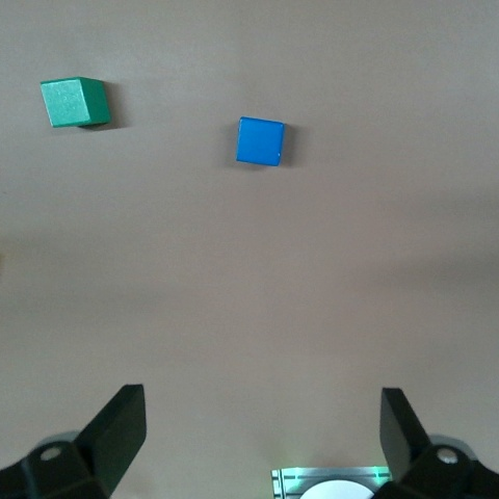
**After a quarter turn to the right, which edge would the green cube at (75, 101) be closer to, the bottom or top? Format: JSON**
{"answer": "top"}

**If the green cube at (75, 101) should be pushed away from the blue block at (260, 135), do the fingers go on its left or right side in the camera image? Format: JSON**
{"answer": "right"}

